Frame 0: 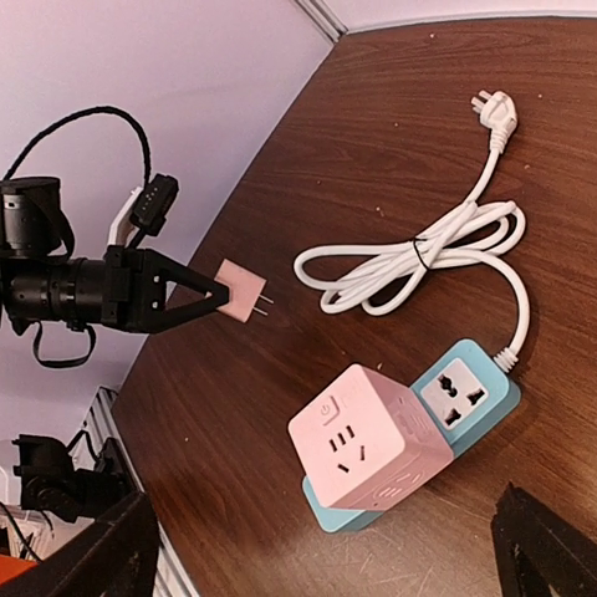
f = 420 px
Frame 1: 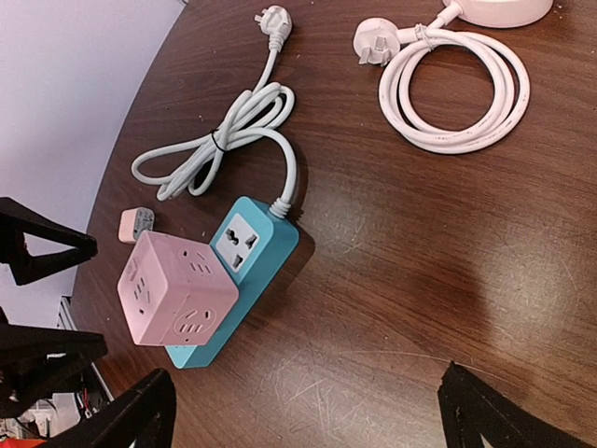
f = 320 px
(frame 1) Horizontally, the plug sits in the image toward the left.
